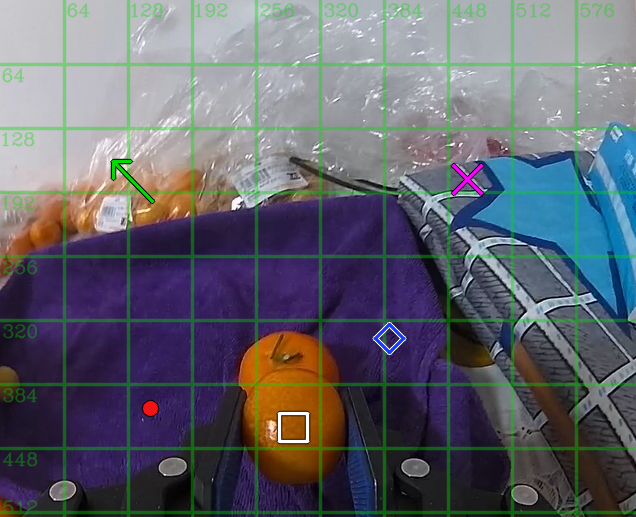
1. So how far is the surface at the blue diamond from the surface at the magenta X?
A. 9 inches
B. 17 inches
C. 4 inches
C.
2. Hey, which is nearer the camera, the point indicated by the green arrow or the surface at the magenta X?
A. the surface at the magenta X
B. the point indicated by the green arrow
A.
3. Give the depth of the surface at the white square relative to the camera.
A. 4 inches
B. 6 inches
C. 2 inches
A.
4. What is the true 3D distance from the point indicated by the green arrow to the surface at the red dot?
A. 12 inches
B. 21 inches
A.
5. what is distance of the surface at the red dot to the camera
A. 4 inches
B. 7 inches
B.
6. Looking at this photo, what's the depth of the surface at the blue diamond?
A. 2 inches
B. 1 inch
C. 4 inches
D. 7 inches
D.
